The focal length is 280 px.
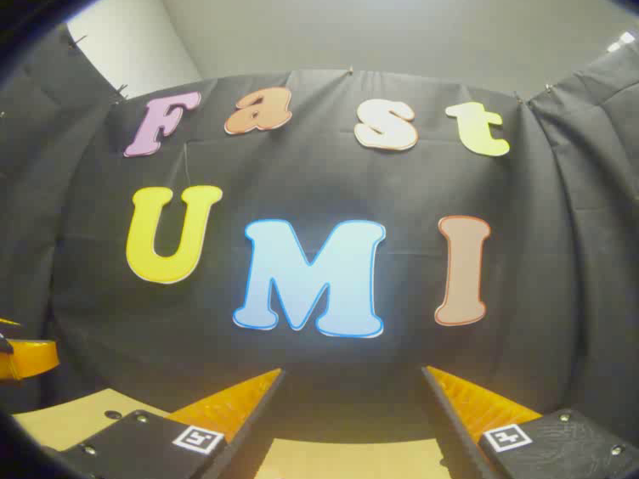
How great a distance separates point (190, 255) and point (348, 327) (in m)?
0.46

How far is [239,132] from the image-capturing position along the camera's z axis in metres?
0.86

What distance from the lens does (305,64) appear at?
4.160ft

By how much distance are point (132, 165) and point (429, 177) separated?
1.02 meters

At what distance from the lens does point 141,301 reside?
0.64 metres

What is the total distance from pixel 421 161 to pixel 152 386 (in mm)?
1132

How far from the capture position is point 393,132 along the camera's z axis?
0.84 meters

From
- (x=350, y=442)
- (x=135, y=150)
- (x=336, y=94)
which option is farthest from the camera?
(x=336, y=94)

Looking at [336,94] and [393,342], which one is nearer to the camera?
[393,342]

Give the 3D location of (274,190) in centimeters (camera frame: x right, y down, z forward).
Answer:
(-12.8, -15.6, 75.5)

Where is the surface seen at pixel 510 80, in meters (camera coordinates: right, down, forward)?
(1.170, -1.219, 1.150)

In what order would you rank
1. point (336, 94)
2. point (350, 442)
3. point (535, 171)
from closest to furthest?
point (350, 442) → point (535, 171) → point (336, 94)

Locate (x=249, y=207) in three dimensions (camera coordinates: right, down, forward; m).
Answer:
(-0.195, -0.100, 0.734)

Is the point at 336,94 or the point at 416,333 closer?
the point at 416,333

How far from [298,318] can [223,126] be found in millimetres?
789

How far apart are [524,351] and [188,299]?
2.897 ft

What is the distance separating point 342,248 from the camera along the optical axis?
646 mm

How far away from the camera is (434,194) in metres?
0.70

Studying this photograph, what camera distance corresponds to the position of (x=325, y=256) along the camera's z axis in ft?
2.10

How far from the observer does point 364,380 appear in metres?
0.56

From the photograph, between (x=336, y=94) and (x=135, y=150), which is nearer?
(x=135, y=150)

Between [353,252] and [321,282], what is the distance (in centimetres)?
11.0

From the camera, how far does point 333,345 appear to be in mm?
581
